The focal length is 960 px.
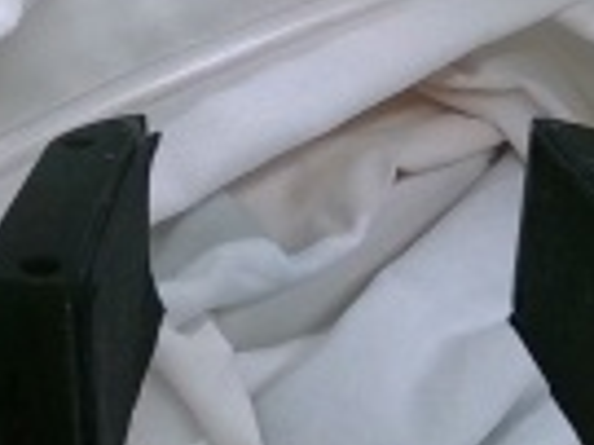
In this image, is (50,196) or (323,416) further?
(323,416)

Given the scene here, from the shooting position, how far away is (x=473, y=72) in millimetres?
244

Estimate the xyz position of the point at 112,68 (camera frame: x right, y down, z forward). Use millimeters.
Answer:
(-36, -30, 184)

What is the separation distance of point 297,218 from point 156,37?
0.06m

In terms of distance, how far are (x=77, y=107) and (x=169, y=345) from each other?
0.05 metres

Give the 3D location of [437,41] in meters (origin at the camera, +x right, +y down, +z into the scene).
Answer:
(0.032, -0.041, 0.216)

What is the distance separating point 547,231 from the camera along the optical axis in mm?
110

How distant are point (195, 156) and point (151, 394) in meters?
0.05

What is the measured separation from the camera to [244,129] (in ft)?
0.66

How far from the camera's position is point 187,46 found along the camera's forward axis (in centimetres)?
19.3

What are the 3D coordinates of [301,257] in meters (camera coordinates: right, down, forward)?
(0.001, 0.008, 0.219)

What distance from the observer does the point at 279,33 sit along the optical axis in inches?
7.95

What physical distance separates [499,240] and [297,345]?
6.1cm

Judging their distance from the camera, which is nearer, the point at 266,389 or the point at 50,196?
the point at 50,196

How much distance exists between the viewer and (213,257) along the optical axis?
209 millimetres

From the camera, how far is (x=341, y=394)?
20.6 centimetres

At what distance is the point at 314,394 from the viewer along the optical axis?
0.21 m

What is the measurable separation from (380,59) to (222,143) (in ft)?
0.14

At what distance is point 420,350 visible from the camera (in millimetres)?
219

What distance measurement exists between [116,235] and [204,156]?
110 millimetres
